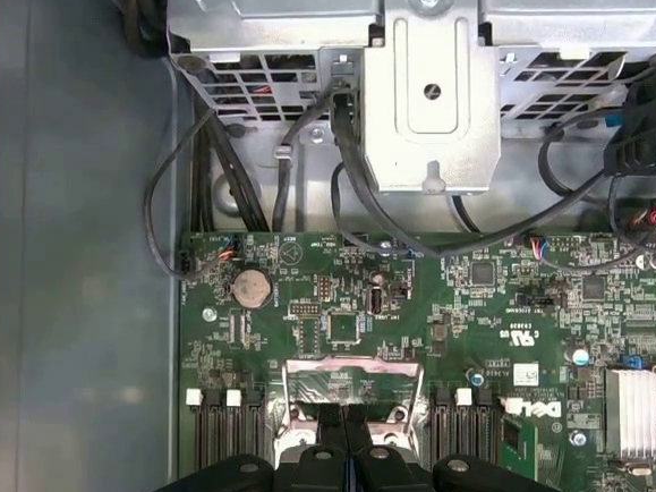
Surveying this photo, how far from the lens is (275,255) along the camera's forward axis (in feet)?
0.795

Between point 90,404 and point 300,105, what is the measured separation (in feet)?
0.531

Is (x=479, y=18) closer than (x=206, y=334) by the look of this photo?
Yes

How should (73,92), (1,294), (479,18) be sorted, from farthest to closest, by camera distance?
1. (479,18)
2. (73,92)
3. (1,294)

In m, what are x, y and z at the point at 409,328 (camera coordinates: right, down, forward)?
(0.043, 0.044, 0.240)

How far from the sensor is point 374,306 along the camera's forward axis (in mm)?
229

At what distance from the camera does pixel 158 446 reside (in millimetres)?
218

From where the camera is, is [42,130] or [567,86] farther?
[567,86]

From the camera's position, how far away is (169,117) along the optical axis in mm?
232

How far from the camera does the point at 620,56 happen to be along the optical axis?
17.3 centimetres

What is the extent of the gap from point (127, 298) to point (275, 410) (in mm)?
102

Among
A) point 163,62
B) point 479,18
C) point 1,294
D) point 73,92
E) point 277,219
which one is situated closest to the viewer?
point 1,294

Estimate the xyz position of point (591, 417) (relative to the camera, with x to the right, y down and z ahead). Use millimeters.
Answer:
(138, 90, 237)

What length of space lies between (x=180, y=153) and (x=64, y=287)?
120mm

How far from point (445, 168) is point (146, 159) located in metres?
0.134

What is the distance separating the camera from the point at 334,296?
24.1 cm

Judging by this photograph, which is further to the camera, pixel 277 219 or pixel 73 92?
pixel 277 219

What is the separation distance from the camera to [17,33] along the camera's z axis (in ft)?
0.387

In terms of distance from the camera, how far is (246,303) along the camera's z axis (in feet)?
0.772

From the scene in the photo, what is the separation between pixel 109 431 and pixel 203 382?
73mm

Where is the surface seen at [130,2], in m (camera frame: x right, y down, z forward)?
(-0.074, -0.091, 0.164)

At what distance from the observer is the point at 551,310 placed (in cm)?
24.0

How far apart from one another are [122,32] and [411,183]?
132 mm
